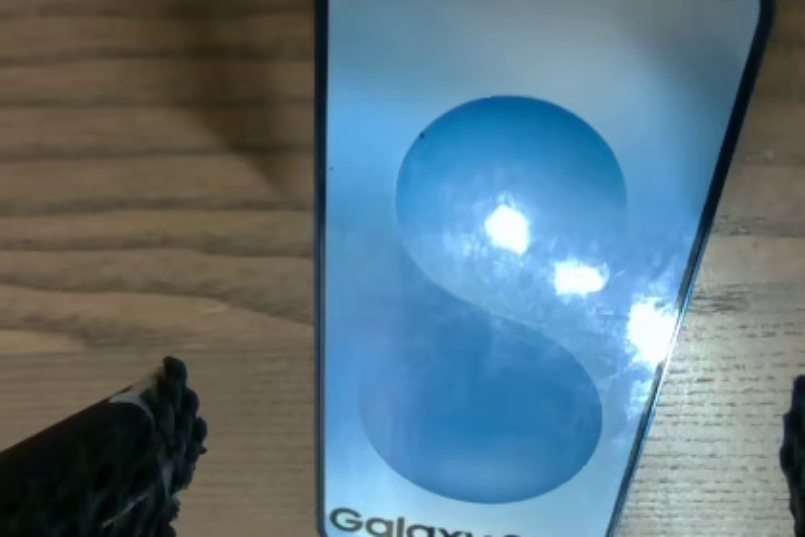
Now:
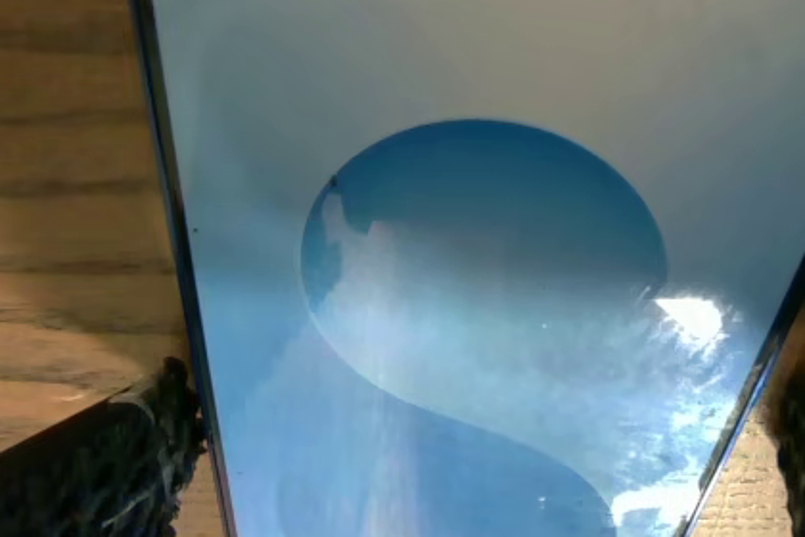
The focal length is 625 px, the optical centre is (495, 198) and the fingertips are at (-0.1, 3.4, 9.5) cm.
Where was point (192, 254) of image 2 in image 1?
[327, 188]
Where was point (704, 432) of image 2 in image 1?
[658, 319]
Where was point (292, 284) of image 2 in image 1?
[388, 209]
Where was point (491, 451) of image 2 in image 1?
[514, 339]
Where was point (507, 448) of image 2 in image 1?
[523, 334]
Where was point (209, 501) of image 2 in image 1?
[303, 397]
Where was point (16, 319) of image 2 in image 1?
[188, 246]
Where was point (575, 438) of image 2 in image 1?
[571, 326]
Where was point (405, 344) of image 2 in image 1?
[458, 251]
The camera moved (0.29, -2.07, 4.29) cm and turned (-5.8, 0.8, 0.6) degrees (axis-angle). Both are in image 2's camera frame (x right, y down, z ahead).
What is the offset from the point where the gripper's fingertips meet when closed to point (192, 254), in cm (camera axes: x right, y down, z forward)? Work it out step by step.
Same point in image 1: (327, 188)
Lens distortion: small
With the camera's turn undone = (327, 188) rotated by (5.8, -0.8, -0.6) degrees = (316, 126)
Parallax in y = 126 - 254 = -128 px
Pixels from centre = 126 - 198 = -72 px
Depth = (focal length * move down - pixels from centre * move ahead) / parallax = (625 * (-2.07) - (-72) * 4.29) / (-128) = (-1293.75 - (-308.88)) / (-128) = -984.87 / (-128) = 7.7 cm
Right of the camera = (x - centre x) * depth / focal length = (192 - 495) * 7.7 / 625 = -3.7 cm
Down from the camera = (y - centre y) * depth / focal length = (254 - 198) * 7.7 / 625 = 0.7 cm
From the fingertips = (right, down, depth) - fingertips = (-3.7, 0.7, 7.7) - (-0.1, 3.4, 9.5) = (-3.6, -2.7, -1.8) cm
Between the fingers? no
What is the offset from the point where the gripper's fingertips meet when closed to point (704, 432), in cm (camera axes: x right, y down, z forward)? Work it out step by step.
Same point in image 1: (658, 319)
Lens distortion: small
With the camera's turn undone = (658, 319) rotated by (5.8, -0.8, -0.6) degrees = (647, 252)
Parallax in y = 252 - 432 = -180 px
Pixels from centre = 252 - 198 = 54 px
Depth = (focal length * move down - pixels from centre * move ahead) / parallax = (625 * (-2.07) - 54 * 4.29) / (-180) = (-1293.75 - 231.66) / (-180) = -1525.41 / (-180) = 8.5 cm
Right of the camera = (x - centre x) * depth / focal length = (704 - 495) * 8.5 / 625 = 2.8 cm
Down from the camera = (y - centre y) * depth / focal length = (432 - 198) * 8.5 / 625 = 3.2 cm
From the fingertips = (right, down, depth) - fingertips = (2.8, 3.2, 8.5) - (-0.1, 3.4, 9.5) = (2.9, -0.2, -1.0) cm
Between the fingers? maybe
